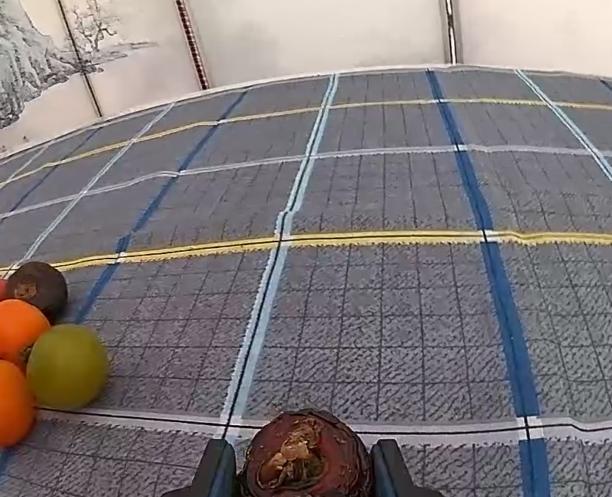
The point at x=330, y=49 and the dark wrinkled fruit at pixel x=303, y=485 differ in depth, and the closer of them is the dark wrinkled fruit at pixel x=303, y=485.
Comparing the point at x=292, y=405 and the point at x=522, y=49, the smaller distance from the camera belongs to the point at x=292, y=405.
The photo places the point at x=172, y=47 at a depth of 898 millimeters.
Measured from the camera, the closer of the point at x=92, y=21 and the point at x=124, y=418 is the point at x=124, y=418.
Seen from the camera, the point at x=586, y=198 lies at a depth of 230 millimeters.
